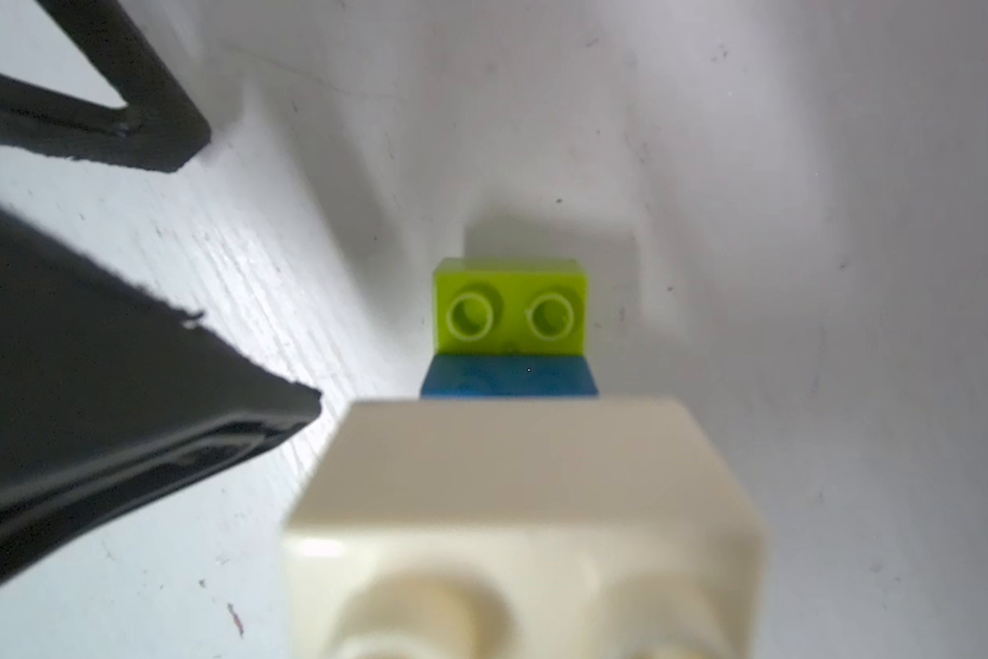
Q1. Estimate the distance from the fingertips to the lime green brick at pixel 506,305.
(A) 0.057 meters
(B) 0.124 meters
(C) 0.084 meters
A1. A

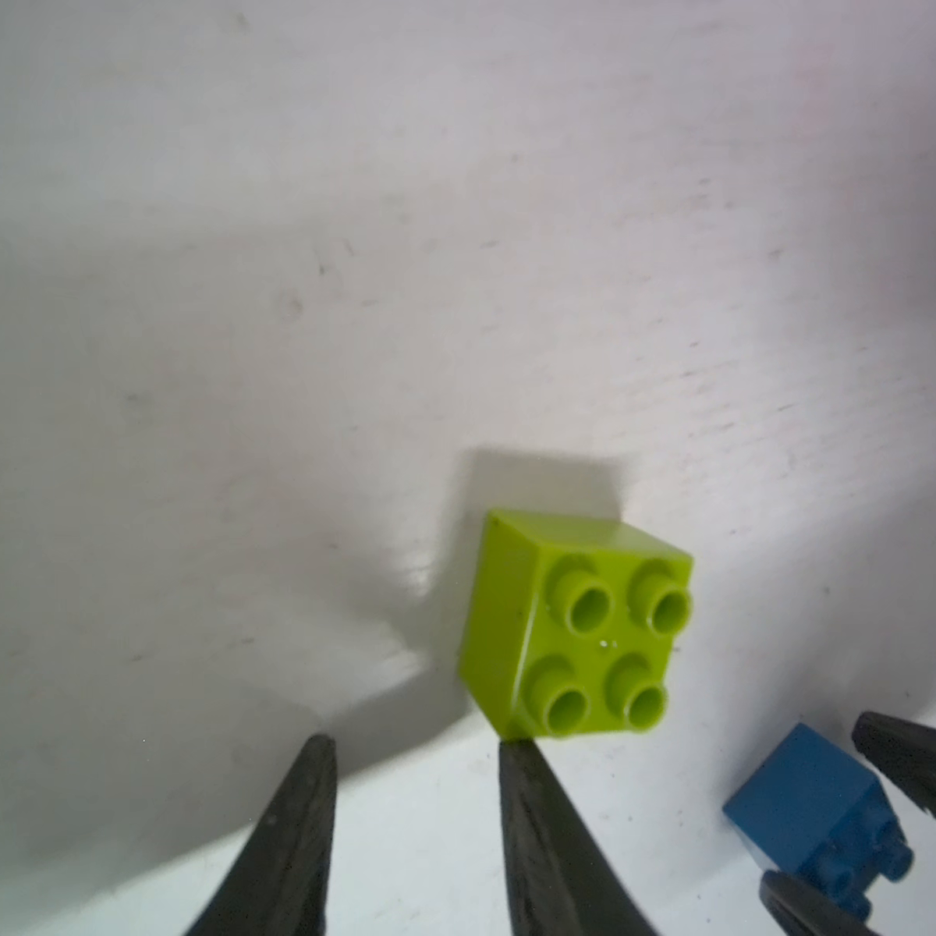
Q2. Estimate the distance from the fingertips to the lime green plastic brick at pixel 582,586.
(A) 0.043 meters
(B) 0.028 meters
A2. A

